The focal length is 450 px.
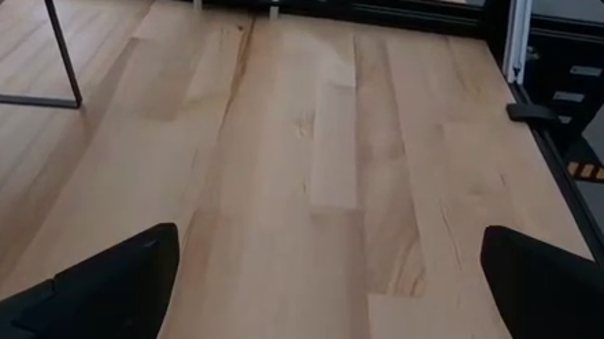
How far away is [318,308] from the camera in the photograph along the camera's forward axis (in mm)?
312

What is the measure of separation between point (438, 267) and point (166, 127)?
0.280m

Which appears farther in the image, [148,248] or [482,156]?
[482,156]

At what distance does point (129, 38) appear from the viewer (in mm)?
541

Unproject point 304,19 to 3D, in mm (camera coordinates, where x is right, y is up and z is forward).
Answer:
(4, 212, 628)

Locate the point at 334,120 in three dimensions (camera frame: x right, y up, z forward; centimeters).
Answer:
(3.5, 5.1, 46.9)

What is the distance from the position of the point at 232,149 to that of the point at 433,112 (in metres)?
0.233

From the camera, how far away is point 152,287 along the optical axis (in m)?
0.090

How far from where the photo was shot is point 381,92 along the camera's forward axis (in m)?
0.518

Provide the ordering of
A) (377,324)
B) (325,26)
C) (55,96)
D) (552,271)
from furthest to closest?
(325,26), (55,96), (377,324), (552,271)

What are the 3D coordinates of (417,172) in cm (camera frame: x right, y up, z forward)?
(11.0, -0.3, 42.5)

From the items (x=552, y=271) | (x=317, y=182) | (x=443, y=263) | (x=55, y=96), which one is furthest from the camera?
(x=55, y=96)

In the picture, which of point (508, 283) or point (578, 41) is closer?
point (508, 283)

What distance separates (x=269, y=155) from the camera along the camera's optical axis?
0.419m

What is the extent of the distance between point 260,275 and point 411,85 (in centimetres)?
32.0

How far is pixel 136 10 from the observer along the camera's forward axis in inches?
23.39

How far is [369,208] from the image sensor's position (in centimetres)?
38.6

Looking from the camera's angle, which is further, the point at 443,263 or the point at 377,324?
the point at 443,263

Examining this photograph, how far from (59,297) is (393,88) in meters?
0.498

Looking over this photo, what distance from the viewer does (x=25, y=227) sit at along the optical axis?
0.330 m

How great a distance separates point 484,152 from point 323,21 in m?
0.303

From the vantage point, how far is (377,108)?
49.4 centimetres

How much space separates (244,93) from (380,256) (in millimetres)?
238
